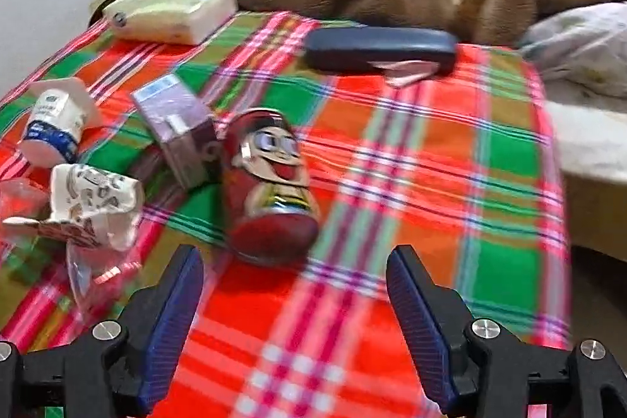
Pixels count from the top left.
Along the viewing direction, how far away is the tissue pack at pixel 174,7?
39.9 centimetres.
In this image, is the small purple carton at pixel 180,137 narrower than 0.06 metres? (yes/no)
yes
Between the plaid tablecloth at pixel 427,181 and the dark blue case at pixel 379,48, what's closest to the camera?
It's the plaid tablecloth.
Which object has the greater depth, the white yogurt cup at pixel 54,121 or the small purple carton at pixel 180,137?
The white yogurt cup is further.
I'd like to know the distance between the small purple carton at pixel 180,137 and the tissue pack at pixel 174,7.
Around 23.7 centimetres, point to point.
